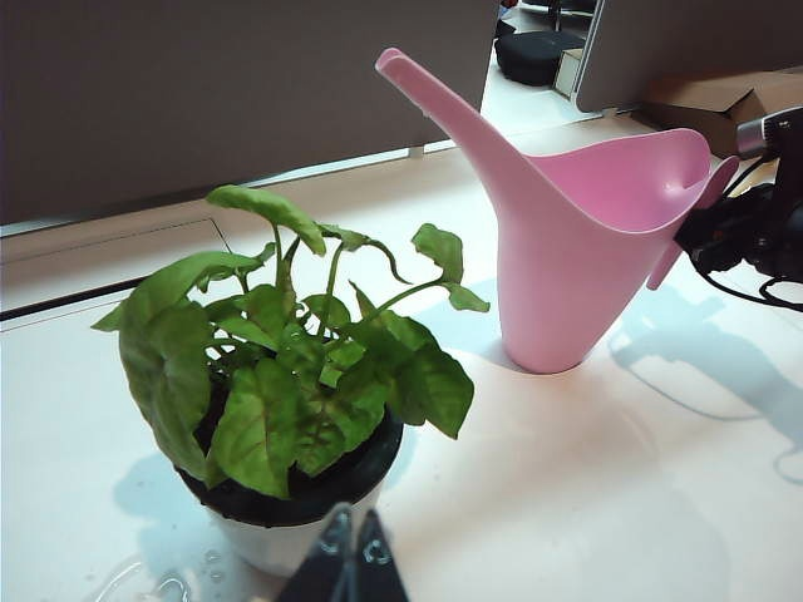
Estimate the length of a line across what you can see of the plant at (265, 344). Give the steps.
Physical size ≈ 17.1 cm
Opposite edges: (111, 313), (472, 387)
Size in the image = √((472 − 111)² + (387 − 313)²) = 369 px
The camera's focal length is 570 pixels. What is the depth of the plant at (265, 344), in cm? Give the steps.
Distance = focal length × physical size ÷ size in the image = 570 × 17.1 ÷ 369 = 26.4 cm
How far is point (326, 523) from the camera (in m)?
0.307
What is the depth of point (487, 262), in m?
0.677
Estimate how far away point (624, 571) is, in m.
0.417
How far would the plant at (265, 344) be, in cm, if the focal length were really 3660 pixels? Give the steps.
Distance = focal length × physical size ÷ size in the image = 3660 × 17.1 ÷ 369 = 169.6 cm
